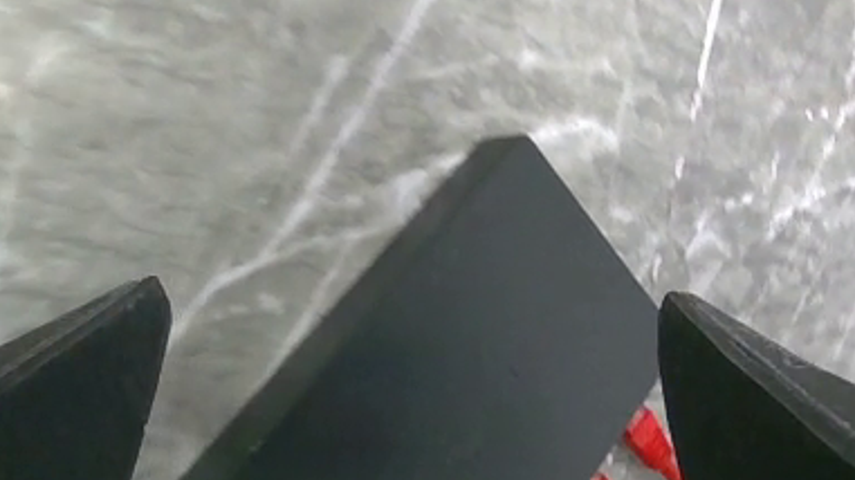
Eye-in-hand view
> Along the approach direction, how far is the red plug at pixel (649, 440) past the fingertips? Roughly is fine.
6 centimetres
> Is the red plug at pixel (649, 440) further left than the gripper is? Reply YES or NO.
NO
